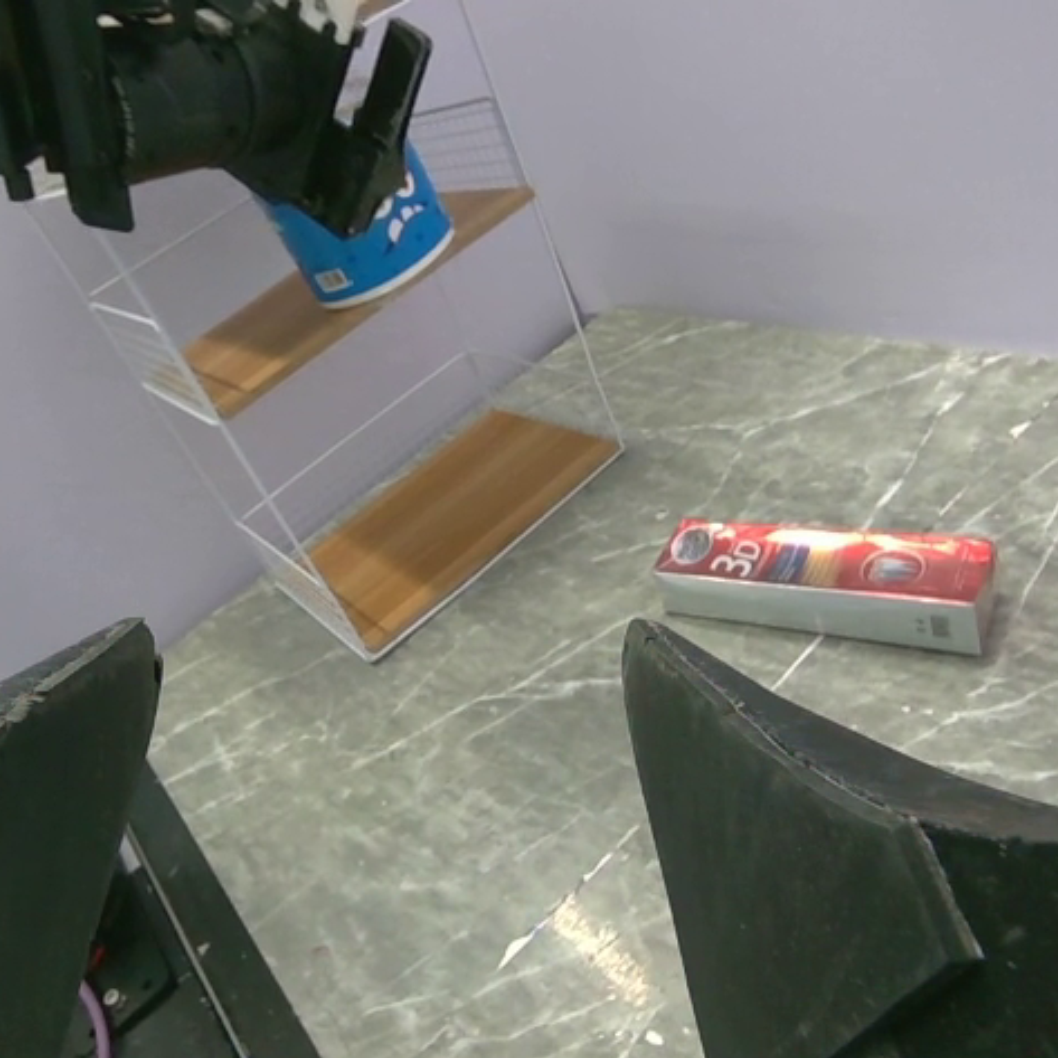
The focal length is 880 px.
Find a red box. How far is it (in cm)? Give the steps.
Location: (920, 591)
Endpoints: (664, 552), (994, 599)
Apparent size = sqrt((994 - 664)^2 + (599 - 552)^2) = 333 px
Real size: about 19.6 cm
Depth = focal length * real size / apparent size = 880 * 19.6 / 333 = 51.8 cm
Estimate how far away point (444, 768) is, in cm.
59.6
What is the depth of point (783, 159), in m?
0.75
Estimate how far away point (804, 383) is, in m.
0.76
